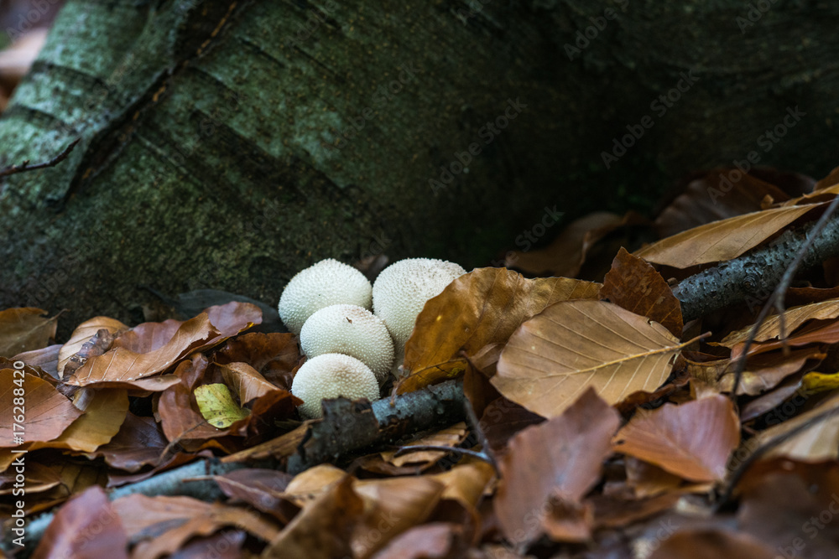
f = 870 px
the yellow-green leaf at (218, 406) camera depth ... 0.25 m
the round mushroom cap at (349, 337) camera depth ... 0.27 m
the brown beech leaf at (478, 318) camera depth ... 0.26 m
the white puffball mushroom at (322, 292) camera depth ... 0.29 m
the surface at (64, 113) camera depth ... 0.34 m
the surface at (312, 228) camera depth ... 0.33 m
